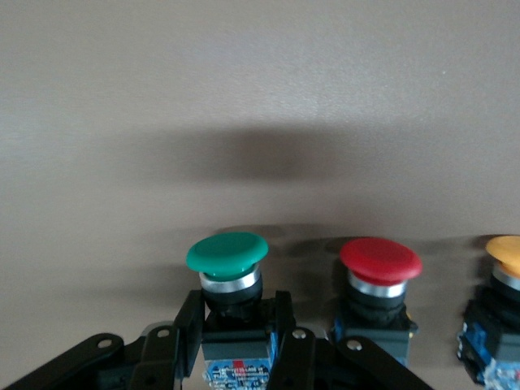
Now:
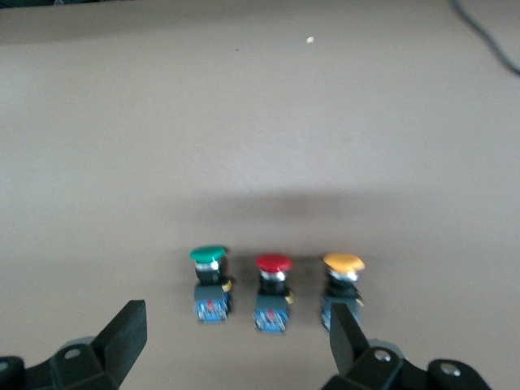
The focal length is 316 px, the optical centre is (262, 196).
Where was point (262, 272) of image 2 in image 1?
[356, 279]
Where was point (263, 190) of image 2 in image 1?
[355, 103]
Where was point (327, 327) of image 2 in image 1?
[487, 386]
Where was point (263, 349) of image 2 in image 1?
out of view
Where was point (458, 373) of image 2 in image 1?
on the gripper
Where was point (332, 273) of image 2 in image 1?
[511, 281]
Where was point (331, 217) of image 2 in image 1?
[501, 160]
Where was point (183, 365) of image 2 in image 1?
out of view
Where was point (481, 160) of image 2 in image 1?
out of view
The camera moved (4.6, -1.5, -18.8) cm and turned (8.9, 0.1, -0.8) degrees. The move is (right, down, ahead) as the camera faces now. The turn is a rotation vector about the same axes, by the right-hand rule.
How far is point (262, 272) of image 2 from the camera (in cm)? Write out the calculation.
In image 1: (356, 279)
Lens distortion: small
Without the rotation = (356, 279) rotated by (-8.9, -0.1, 0.8) degrees = (359, 336)
Disparity in x = 359 − 262 = 97 px
Pixels from centre = 359 − 262 = 97 px
Depth = (focal length × move right − pixels from centre × move ahead) ÷ disparity = (316 × 4.6 − 97 × (-18.8)) ÷ 97 = (1453.6 − (-1823.6)) ÷ 97 = 3277.2 ÷ 97 = 33.8 cm
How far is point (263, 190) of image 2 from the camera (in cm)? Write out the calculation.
In image 1: (355, 103)
Lens distortion: small
Without the rotation = (355, 103) rotated by (-8.9, -0.1, 0.8) degrees = (352, 156)
Disparity in x = 352 − 263 = 89 px
Pixels from centre = 352 − 262 = 90 px
Depth = (focal length × move right − pixels from centre × move ahead) ÷ disparity = (316 × 4.6 − 90 × (-18.8)) ÷ 89 = (1453.6 − (-1692)) ÷ 89 = 3145.6 ÷ 89 = 35.3 cm
